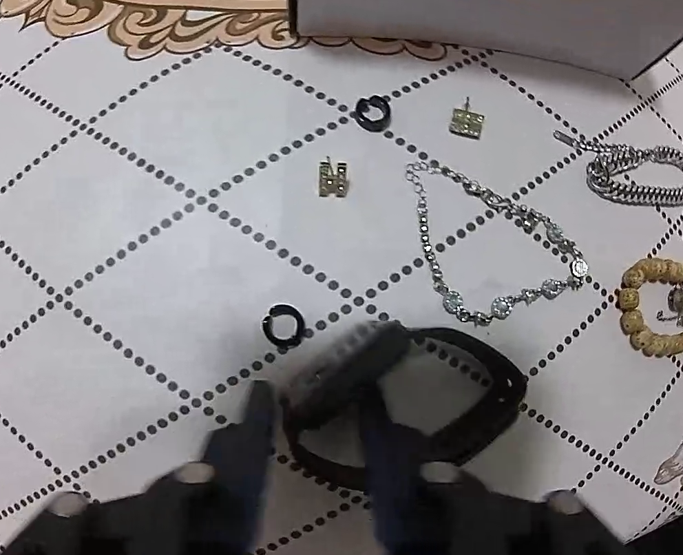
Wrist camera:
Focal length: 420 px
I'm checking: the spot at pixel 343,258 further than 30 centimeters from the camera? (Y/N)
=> N
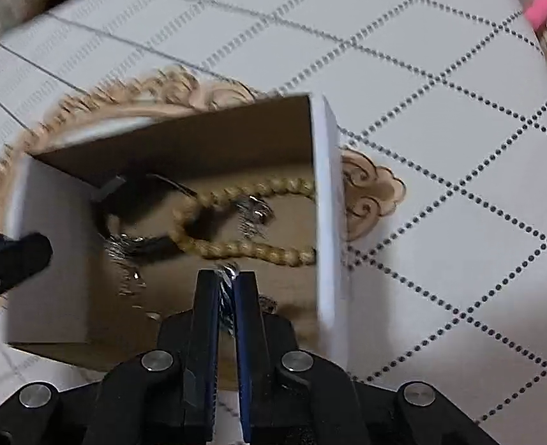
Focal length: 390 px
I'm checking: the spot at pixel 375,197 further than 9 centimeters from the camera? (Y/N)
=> Y
